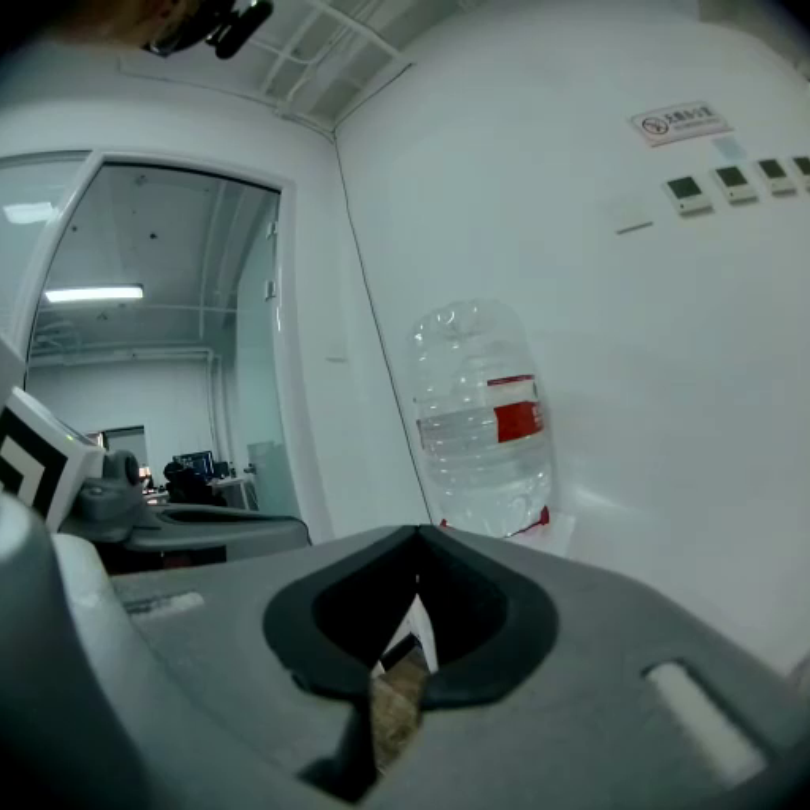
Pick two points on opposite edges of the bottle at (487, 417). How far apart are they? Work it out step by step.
True size ≈ 22.6 cm
Endpoints: (418, 431), (539, 408)
Size in pixels = √((539 - 418)² + (431 - 408)²) = 123 px
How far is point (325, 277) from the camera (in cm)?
96.1
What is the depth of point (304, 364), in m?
0.858
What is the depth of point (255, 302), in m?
1.034
